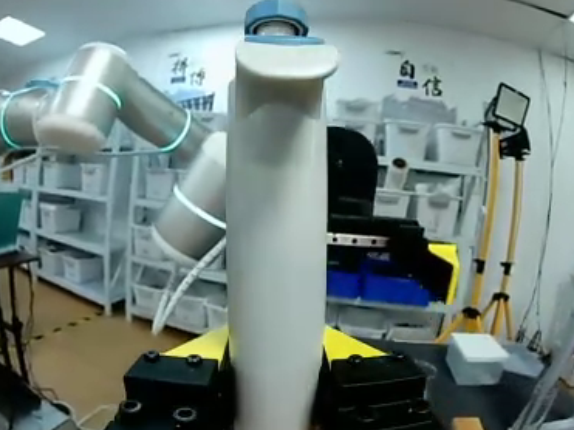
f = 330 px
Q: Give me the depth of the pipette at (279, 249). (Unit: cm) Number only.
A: 8
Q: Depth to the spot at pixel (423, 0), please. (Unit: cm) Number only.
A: 190
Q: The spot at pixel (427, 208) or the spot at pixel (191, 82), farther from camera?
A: spot at pixel (191, 82)
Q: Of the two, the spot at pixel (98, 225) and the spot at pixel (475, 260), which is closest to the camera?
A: spot at pixel (475, 260)
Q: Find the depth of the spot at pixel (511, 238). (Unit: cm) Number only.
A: 174
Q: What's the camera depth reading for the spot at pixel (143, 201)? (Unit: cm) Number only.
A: 221
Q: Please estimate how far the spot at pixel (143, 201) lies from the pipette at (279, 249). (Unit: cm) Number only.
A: 237
